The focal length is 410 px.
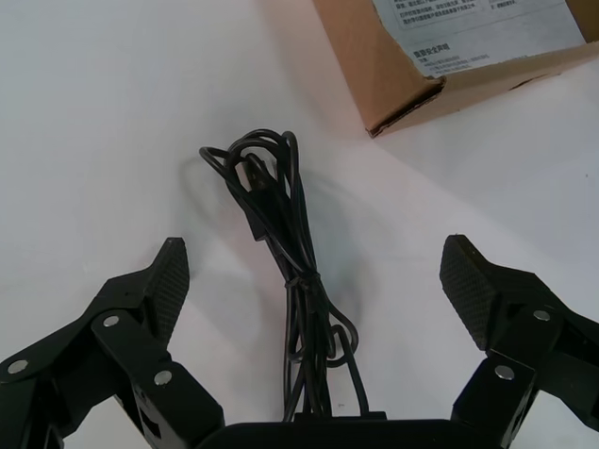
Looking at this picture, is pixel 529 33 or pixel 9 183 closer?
pixel 9 183

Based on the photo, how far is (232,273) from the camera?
16.3cm

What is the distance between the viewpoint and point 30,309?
0.135 m

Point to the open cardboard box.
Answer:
[386, 88]

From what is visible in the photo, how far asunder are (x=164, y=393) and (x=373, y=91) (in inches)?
5.67

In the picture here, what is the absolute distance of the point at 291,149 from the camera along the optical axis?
16.6 centimetres

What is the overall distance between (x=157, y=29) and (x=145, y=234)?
0.085 m

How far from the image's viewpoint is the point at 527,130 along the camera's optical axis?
23.9 cm

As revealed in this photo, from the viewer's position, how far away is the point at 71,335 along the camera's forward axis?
96mm

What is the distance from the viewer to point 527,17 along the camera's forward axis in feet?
0.818

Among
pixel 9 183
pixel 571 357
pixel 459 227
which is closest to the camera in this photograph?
pixel 571 357

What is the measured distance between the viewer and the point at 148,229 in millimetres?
154

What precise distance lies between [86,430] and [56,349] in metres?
0.064

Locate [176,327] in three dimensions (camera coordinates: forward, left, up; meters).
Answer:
(0.152, 0.046, -0.039)

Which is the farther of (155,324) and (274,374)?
(274,374)

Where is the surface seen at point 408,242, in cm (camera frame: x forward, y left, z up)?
(19.7, -5.2, -0.9)

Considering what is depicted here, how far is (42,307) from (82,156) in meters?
0.055

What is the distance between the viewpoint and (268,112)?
0.180 m
